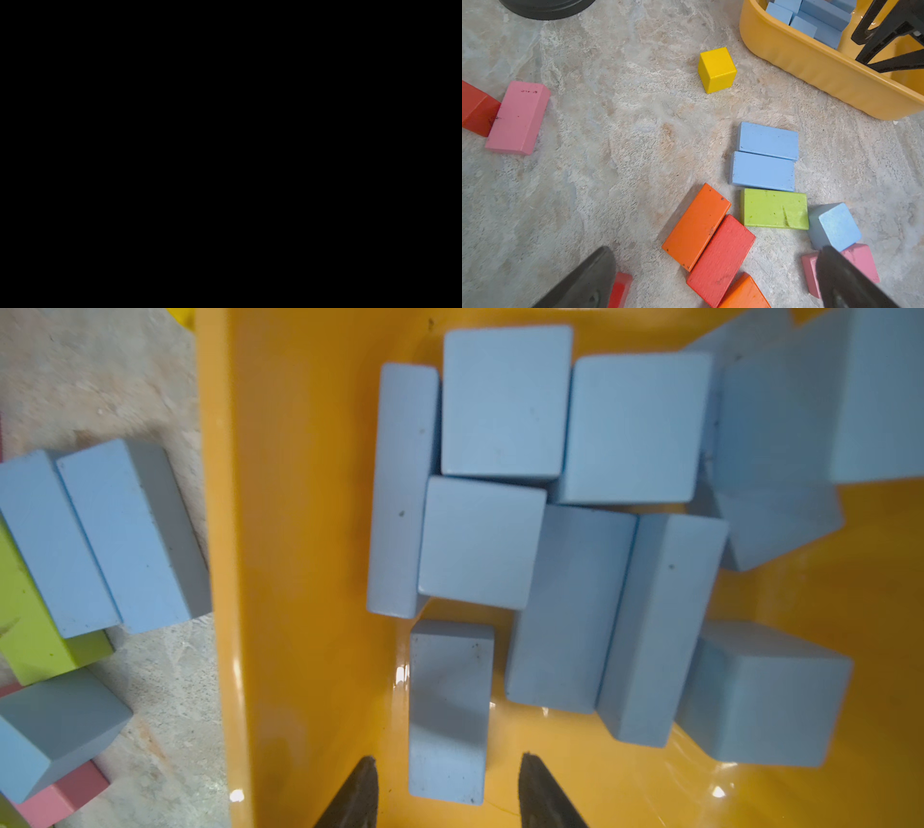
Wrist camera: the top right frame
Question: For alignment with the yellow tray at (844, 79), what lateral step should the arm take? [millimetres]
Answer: Right 123 millimetres.

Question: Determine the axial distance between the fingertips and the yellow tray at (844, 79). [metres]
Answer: 0.158 metres.

